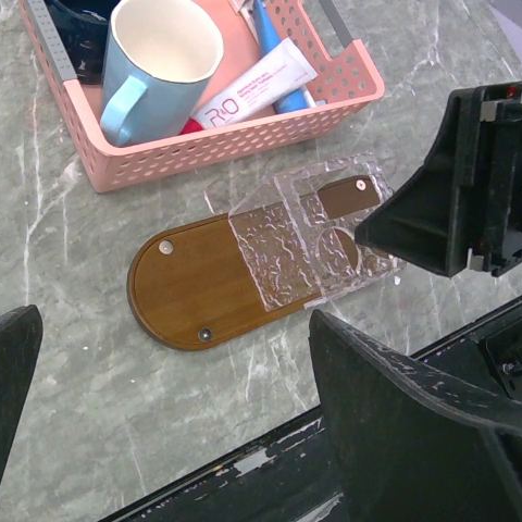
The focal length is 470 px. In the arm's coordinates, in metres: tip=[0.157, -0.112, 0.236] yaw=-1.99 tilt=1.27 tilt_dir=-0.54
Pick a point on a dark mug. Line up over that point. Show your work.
Dark mug: pixel (89, 24)
Spot straight below the gripper: (75, 387)
Offset right in the picture ≈ -0.027 m (measured in the arm's xy plane; from this camera angle, the point appears right of the landing spot)
Offset up in the picture ≈ 0.262 m
Picture right, in the arm's axes = (cos(yaw), sin(yaw)) = (cos(-1.99), sin(-1.99)) = (-0.407, -0.913)
Picture up, in the arm's axes = (-sin(yaw), cos(yaw)) = (0.913, -0.407)
Move = offset right × picture right + offset up × picture up = -0.027 × (-0.407, -0.913) + 0.262 × (0.913, -0.407) = (0.250, -0.082) m
Target = tip + move = (0.157, -0.112) + (0.250, -0.082) = (0.407, -0.194) m
Length of the move = √(0.250² + (-0.082)²) = 0.263 m
Already lined up (within 0.02 m)? 0.263 ≥ 0.02, so no
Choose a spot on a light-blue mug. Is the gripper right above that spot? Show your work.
Light-blue mug: pixel (163, 59)
Spot straight below the gripper: (75, 387)
Offset right in the picture ≈ 0.025 m
Offset up in the picture ≈ 0.217 m
Picture right, in the arm's axes = (cos(yaw), sin(yaw)) = (cos(-1.99), sin(-1.99)) = (-0.407, -0.913)
Picture up, in the arm's axes = (-sin(yaw), cos(yaw)) = (0.913, -0.407)
Move = offset right × picture right + offset up × picture up = 0.025 × (-0.407, -0.913) + 0.217 × (0.913, -0.407) = (0.188, -0.111) m
Target = tip + move = (0.157, -0.112) + (0.188, -0.111) = (0.345, -0.223) m
Length of the move = √(0.188² + (-0.111)²) = 0.218 m
Lined up (within 0.02 m)? 0.218 ≥ 0.02, so no
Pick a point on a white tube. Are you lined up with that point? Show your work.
White tube: pixel (281, 73)
Spot straight below the gripper: (75, 387)
Offset right in the picture ≈ 0.159 m
Offset up in the picture ≈ 0.299 m
Picture right, in the arm's axes = (cos(yaw), sin(yaw)) = (cos(-1.99), sin(-1.99)) = (-0.407, -0.913)
Picture up, in the arm's axes = (-sin(yaw), cos(yaw)) = (0.913, -0.407)
Move = offset right × picture right + offset up × picture up = 0.159 × (-0.407, -0.913) + 0.299 × (0.913, -0.407) = (0.208, -0.267) m
Target = tip + move = (0.157, -0.112) + (0.208, -0.267) = (0.365, -0.379) m
Length of the move = √(0.208² + (-0.267)²) = 0.338 m
Lined up (within 0.02 m)? 0.338 ≥ 0.02, so no
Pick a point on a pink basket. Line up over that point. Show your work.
Pink basket: pixel (345, 86)
Spot straight below the gripper: (75, 387)
Offset right in the picture ≈ 0.229 m
Offset up in the picture ≈ 0.299 m
Picture right, in the arm's axes = (cos(yaw), sin(yaw)) = (cos(-1.99), sin(-1.99)) = (-0.407, -0.913)
Picture up, in the arm's axes = (-sin(yaw), cos(yaw)) = (0.913, -0.407)
Move = offset right × picture right + offset up × picture up = 0.229 × (-0.407, -0.913) + 0.299 × (0.913, -0.407) = (0.180, -0.331) m
Target = tip + move = (0.157, -0.112) + (0.180, -0.331) = (0.337, -0.443) m
Length of the move = √(0.180² + (-0.331)²) = 0.377 m
Already lined up (within 0.02 m)? 0.377 ≥ 0.02, so no
